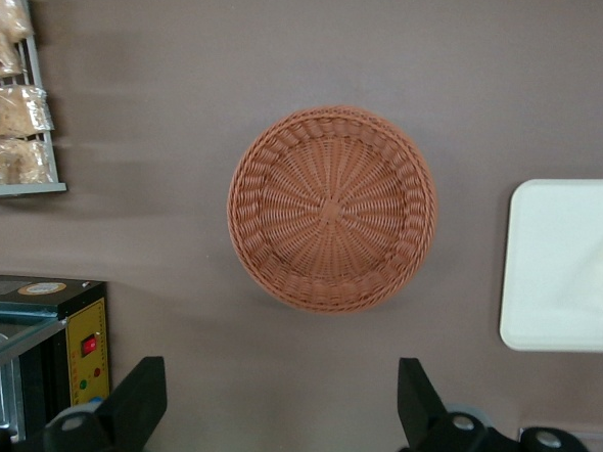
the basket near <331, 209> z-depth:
0.599 meters.
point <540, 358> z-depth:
0.612 meters.
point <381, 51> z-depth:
0.574 meters.
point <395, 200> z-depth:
0.586 meters.
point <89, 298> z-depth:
0.609 meters.
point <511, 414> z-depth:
0.628 meters.
